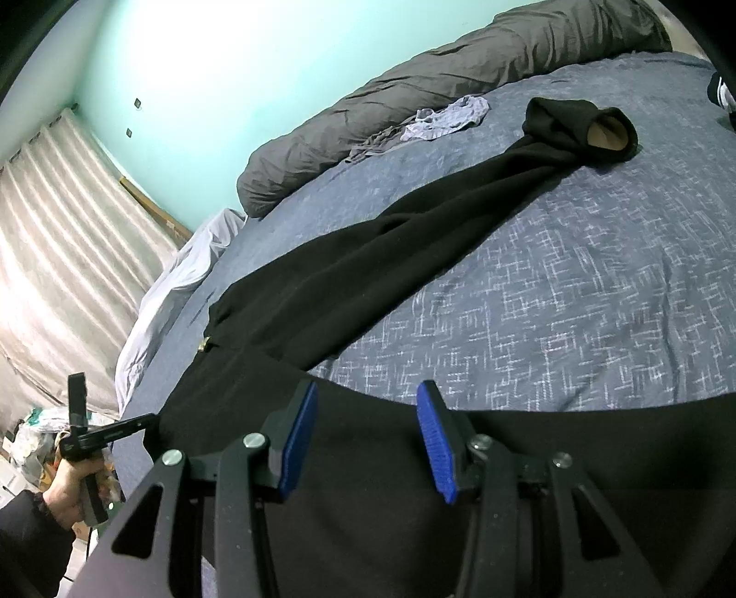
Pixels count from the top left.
**Question:** Find the distance between point (353, 142) and point (434, 158). Give it in meters.
**Answer:** 0.433

**Question:** Which one is farther, camera-wise: point (594, 303) or point (368, 191)?
**Answer:** point (368, 191)

**Question:** Taking point (538, 141) as the closer one, how much farther is point (434, 158)? Give it in meters.
**Answer:** 0.202

**Question:** point (521, 344) further than 0.12 m from cam
Reply YES or NO.
**Answer:** YES.

**Question:** Checking: how far is point (353, 142) from my camera right now? Give it in meters.
**Answer:** 0.729

